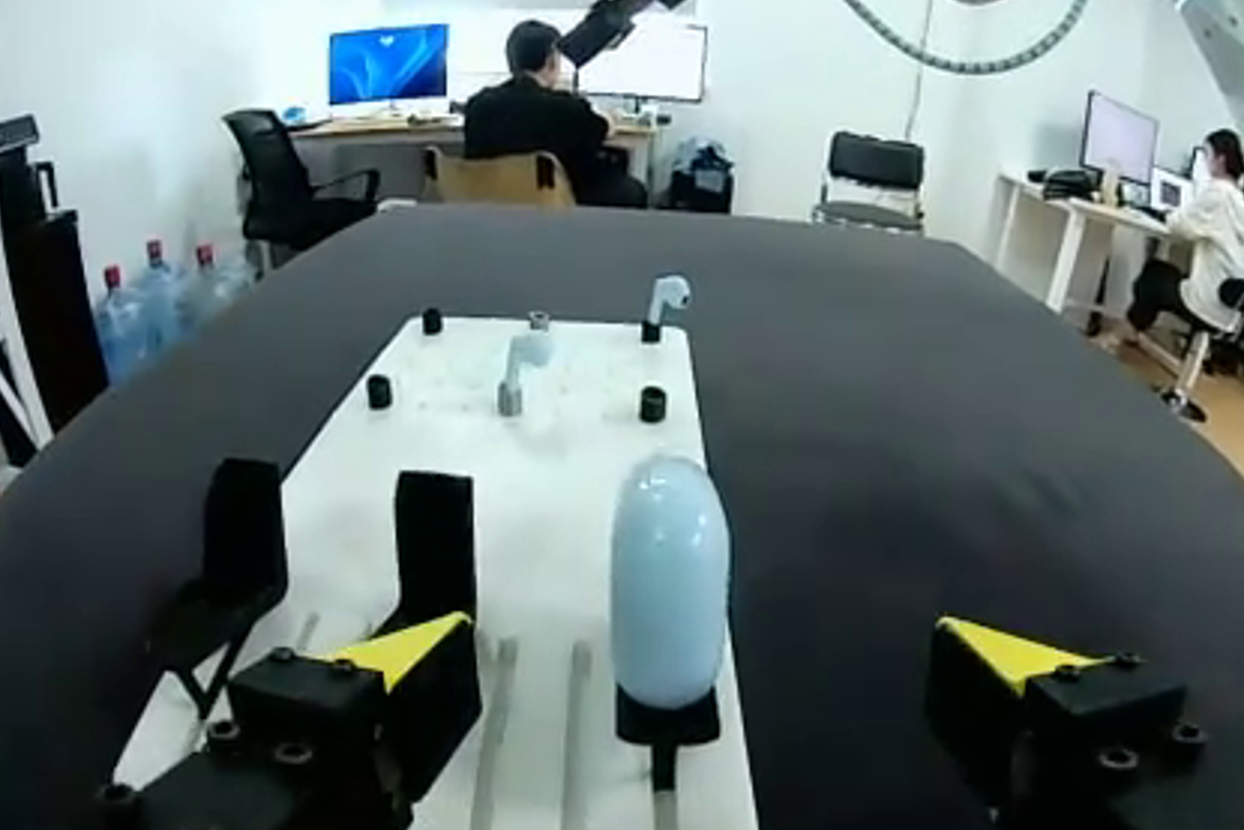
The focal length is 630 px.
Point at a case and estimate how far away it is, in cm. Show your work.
Position in the image: (666, 567)
Edge pixels: (614, 581), (731, 585)
Apparent size = √((731 - 614)² + (585 - 581)²) = 117 px
Real size ≈ 2.2 cm
Depth = focal length · real size / apparent size = 630 · 2.2 / 117 = 11.8 cm
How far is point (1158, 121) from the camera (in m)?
2.22
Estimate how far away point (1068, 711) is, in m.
0.06
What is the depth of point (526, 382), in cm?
28.6
